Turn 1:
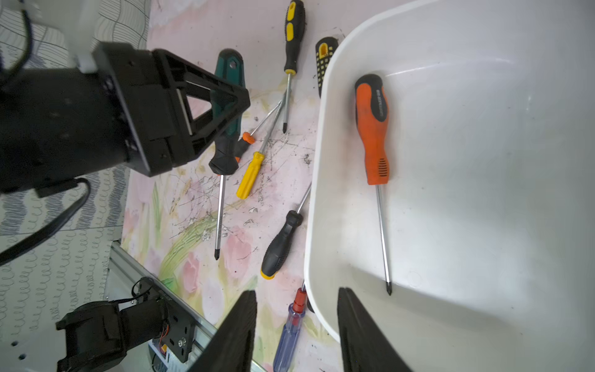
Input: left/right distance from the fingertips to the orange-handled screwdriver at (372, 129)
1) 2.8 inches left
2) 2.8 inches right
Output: 2)
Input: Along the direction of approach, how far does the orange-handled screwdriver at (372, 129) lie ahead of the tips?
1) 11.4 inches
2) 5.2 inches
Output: 2)
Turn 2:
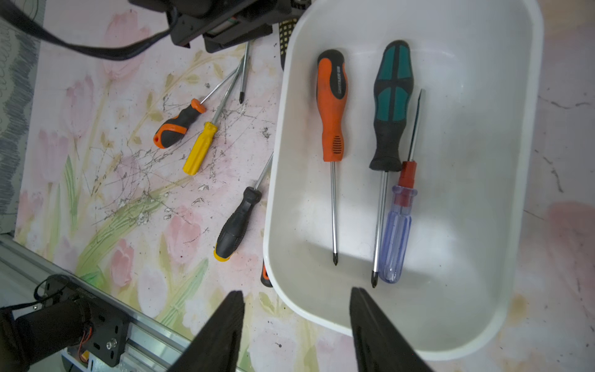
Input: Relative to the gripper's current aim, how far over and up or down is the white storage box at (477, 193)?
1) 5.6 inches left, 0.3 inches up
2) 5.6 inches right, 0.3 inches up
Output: 2)
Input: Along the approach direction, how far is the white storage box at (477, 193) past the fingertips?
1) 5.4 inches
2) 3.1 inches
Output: 2)
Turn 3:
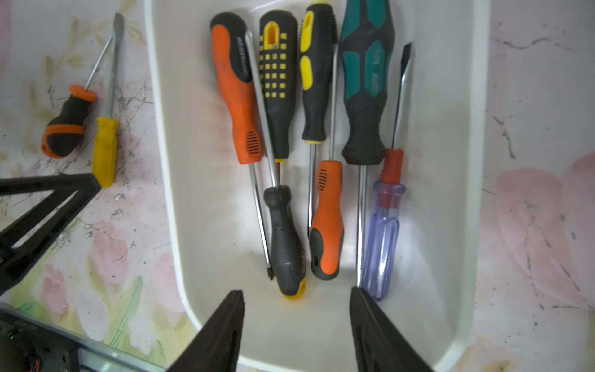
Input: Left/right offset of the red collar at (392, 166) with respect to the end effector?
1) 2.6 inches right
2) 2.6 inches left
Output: 1)
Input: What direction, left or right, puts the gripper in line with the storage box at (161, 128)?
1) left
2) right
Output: 1)
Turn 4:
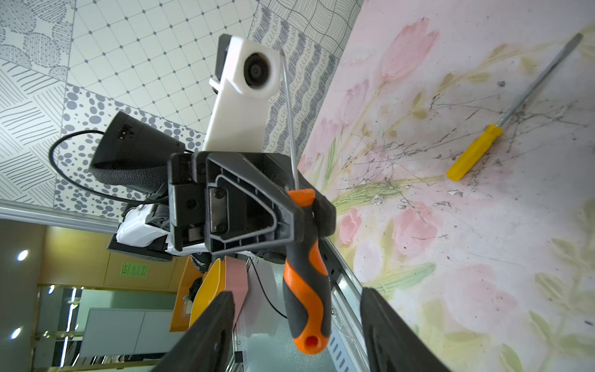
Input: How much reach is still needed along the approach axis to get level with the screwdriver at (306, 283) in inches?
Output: 0.5 inches
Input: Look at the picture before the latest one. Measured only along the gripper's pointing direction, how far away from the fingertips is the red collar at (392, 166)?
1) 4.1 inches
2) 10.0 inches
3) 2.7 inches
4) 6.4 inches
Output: 3)
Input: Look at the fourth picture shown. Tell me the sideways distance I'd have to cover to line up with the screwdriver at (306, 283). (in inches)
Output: 0.2 inches right
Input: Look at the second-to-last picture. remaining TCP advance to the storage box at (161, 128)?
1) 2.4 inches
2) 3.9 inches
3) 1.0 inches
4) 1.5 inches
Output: 1)
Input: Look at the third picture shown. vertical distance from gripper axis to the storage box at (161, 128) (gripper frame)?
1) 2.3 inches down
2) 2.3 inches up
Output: 2)
